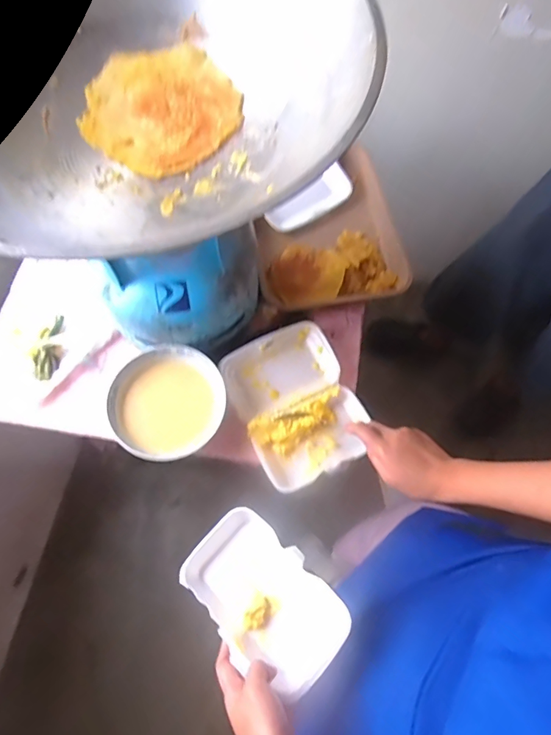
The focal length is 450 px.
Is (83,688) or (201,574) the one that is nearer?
(201,574)

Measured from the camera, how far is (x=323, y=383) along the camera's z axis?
726 millimetres

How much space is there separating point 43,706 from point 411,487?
1236 mm

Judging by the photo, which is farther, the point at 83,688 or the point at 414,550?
the point at 83,688

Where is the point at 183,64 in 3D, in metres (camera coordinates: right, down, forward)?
(-0.100, -0.329, 0.484)

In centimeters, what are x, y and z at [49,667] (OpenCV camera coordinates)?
(-61.0, 80.7, 119.9)

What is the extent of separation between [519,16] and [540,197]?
1.213ft

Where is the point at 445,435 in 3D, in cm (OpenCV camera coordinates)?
(61.1, 24.4, 160.1)

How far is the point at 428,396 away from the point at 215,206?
4.318 ft

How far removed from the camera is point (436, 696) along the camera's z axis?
0.33 metres

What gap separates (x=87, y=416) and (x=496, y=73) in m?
1.18

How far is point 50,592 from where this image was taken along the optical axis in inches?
48.99

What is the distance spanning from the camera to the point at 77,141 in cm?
46.0

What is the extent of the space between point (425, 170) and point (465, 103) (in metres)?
0.27

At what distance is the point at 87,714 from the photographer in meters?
1.17

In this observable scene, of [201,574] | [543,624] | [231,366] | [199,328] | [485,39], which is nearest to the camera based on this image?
[543,624]

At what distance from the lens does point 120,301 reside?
61.5cm

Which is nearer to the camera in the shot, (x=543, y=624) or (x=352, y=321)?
(x=543, y=624)

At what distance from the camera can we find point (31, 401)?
0.71 m

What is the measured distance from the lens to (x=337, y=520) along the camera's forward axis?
127.1 cm

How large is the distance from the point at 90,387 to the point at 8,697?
99.1cm

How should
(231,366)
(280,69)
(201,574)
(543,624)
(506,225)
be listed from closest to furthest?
(543,624)
(280,69)
(201,574)
(231,366)
(506,225)

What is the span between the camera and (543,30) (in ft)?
2.71
